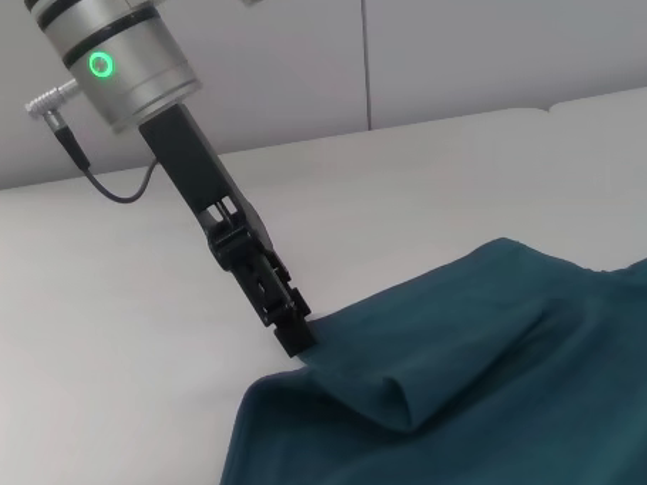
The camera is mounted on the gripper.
point column 248, row 260 distance from viewpoint: 18.2 inches
point column 572, row 184 depth estimate: 27.8 inches
farther object (point column 100, row 379 | point column 151, row 243): point column 151, row 243
range to point column 231, row 241: 17.9 inches
measured distance point column 233, row 226 to point column 248, row 260: 0.9 inches
point column 233, row 226 z distance from camera: 17.8 inches
camera depth of point column 135, row 16: 16.3 inches
